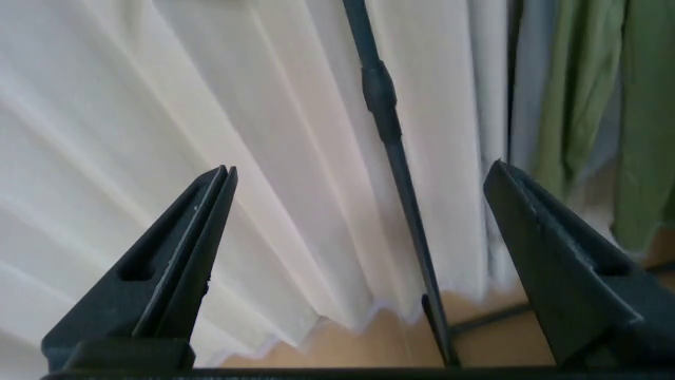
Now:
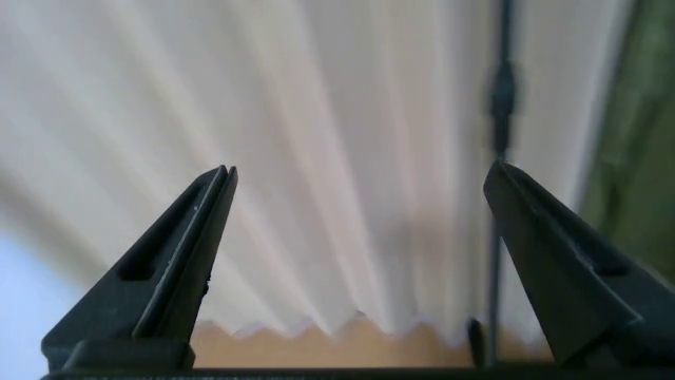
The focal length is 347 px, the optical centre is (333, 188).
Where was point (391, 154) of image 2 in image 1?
[308, 159]
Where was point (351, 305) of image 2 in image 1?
[311, 311]
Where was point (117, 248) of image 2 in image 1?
[45, 320]
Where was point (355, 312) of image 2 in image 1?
[317, 318]
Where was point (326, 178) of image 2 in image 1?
[251, 196]
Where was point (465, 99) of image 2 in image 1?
[359, 96]
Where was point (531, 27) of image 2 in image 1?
[399, 22]
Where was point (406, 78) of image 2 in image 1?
[302, 86]
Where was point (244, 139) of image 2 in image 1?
[156, 176]
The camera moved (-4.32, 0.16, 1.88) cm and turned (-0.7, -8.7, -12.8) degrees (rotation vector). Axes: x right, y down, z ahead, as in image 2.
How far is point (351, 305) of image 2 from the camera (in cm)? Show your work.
Same point in image 1: (311, 311)
Lens distortion: small
Corrected for the turn = (311, 311) rotated by (0.7, 8.7, 12.8) degrees = (337, 304)
Parallax in x = 337 - 351 = -14 px
Pixels from centre = 337 - 333 = 4 px
Depth = (focal length * move right - pixels from centre * move ahead) / parallax = (347 * (-4.32) - 4 * 1.88) / (-14) = (-1499.04 - 7.52) / (-14) = -1506.56 / (-14) = 107.6 cm
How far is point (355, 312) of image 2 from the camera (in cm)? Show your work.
Same point in image 1: (317, 318)
Lens distortion: small
Corrected for the turn = (317, 318) rotated by (0.7, 8.7, 12.8) degrees = (341, 312)
Parallax in x = 341 - 355 = -14 px
Pixels from centre = 341 - 333 = 8 px
Depth = (focal length * move right - pixels from centre * move ahead) / parallax = (347 * (-4.32) - 8 * 1.88) / (-14) = (-1499.04 - 15.04) / (-14) = -1514.08 / (-14) = 108.1 cm
